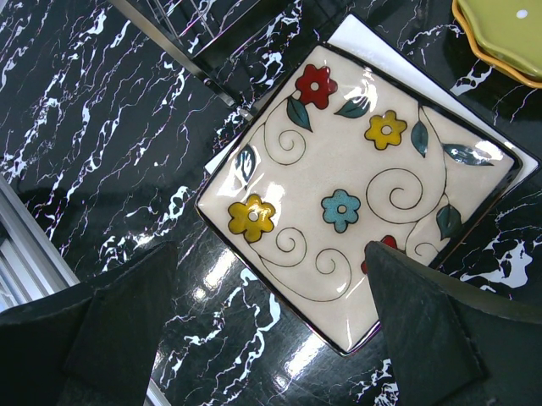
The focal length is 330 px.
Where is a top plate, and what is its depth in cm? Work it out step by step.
Location: (356, 186)
Edge pixels: (260, 279), (443, 89)
Size in the image = √((443 - 260)² + (279 - 89)²) = 264 px
True size ≈ 23.2 cm
Depth = focal length · true size / size in the image = 330 · 23.2 / 264 = 29.0 cm
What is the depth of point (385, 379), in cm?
30.2
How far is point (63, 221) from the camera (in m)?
0.474
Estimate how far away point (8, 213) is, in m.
0.520
